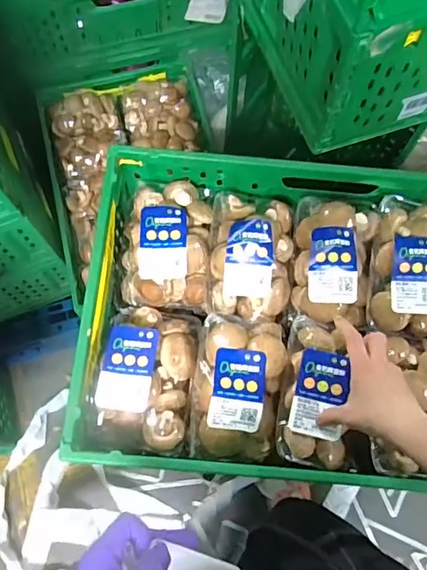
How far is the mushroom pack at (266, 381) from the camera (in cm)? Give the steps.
Endpoints: (237, 315), (212, 459)
Real size ~ 17.4 cm
Size in pixels = sqrt((237 - 212)**2 + (459 - 315)**2) = 146 px
Focal length ~ 490 px
Depth = focal length * real size / size in pixels = 490 * 17.4 / 146 = 58.4 cm
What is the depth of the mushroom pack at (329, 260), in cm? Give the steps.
Endpoints: (338, 200), (322, 323)
Real size ~ 15.9 cm
Size in pixels = sqrt((338 - 322)**2 + (323 - 200)**2) = 124 px
Depth = focal length * real size / size in pixels = 490 * 15.9 / 124 = 62.8 cm
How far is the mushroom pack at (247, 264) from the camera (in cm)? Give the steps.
Endpoints: (251, 201), (251, 321)
Real size ~ 15.5 cm
Size in pixels = 321 - 201 = 120 px
Depth = focal length * real size / size in pixels = 490 * 15.5 / 120 = 63.3 cm
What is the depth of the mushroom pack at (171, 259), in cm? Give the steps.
Endpoints: (173, 181), (172, 309)
Real size ~ 16.6 cm
Size in pixels = sqrt((173 - 172)**2 + (309 - 181)**2) = 128 px
Depth = focal length * real size / size in pixels = 490 * 16.6 / 128 = 63.5 cm
